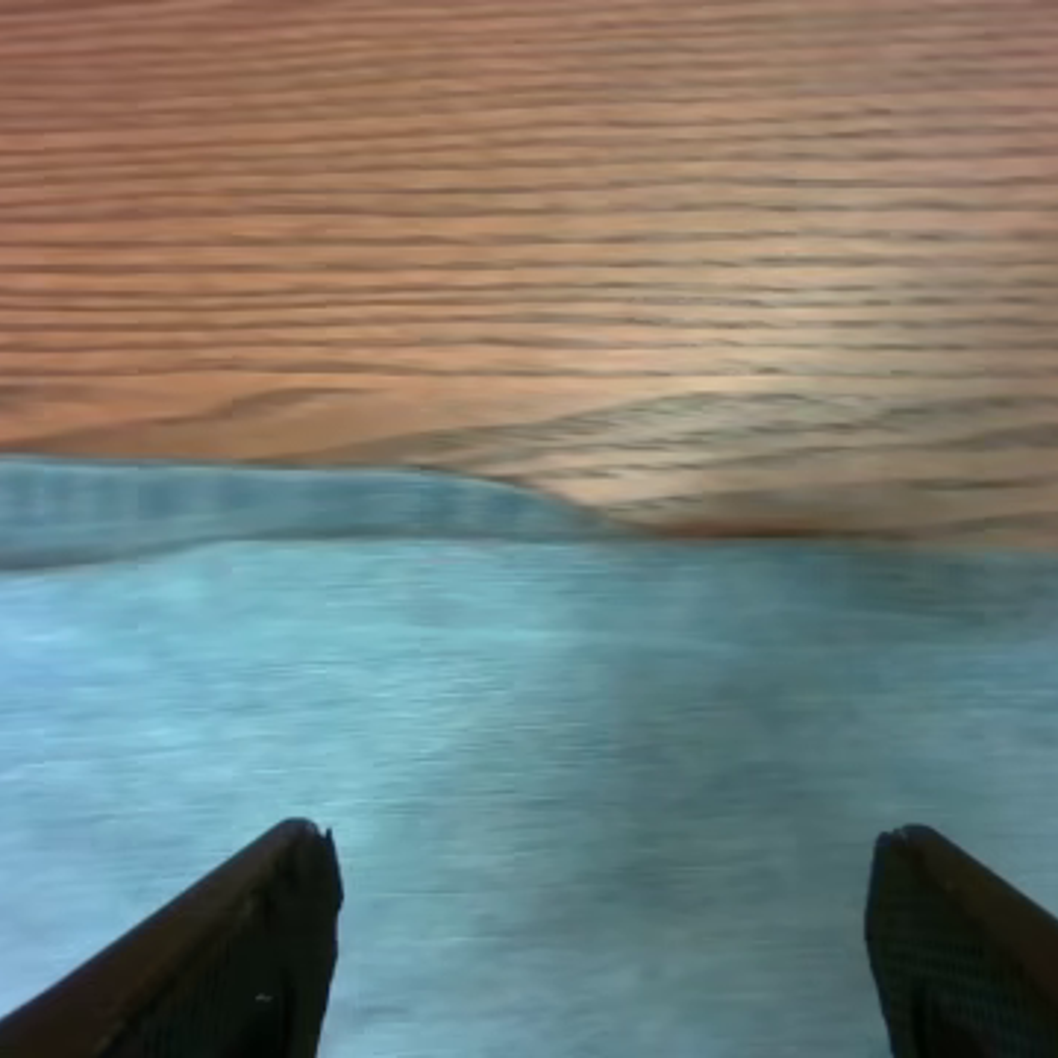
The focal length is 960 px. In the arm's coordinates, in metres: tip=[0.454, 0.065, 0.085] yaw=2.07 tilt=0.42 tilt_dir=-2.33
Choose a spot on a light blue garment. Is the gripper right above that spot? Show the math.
Light blue garment: at (603, 730)
Spot straight below the gripper: (666, 690)
Gap right in the picture: about -0.013 m
Gap up in the picture: about -0.009 m
Picture right, in the arm's axes = (cos(yaw), sin(yaw)) = (cos(2.07), sin(2.07)) = (-0.479, 0.878)
Picture up, in the arm's axes = (-sin(yaw), cos(yaw)) = (-0.878, -0.479)
Move = gap right * picture right + gap up * picture up = -0.013 * (-0.479, 0.878) + (-0.009) * (-0.878, -0.479) = (0.014, -0.007) m
New position = tip + move = (0.454, 0.065) + (0.014, -0.007) = (0.468, 0.058) m
Length of the move = sqrt(0.014^2 + (-0.007)^2) = 0.016 m
Lined up (within 0.02 m)? 0.016 < 0.02, so yes
